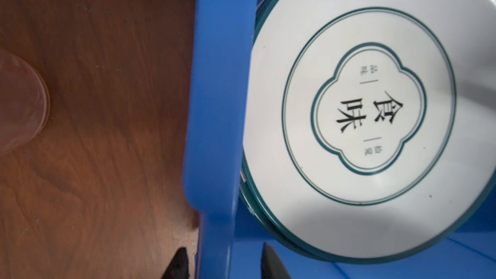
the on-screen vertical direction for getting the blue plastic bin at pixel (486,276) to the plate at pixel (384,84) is up
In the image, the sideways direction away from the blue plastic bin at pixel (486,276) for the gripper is left.
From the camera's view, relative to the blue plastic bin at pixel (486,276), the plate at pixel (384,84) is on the left.
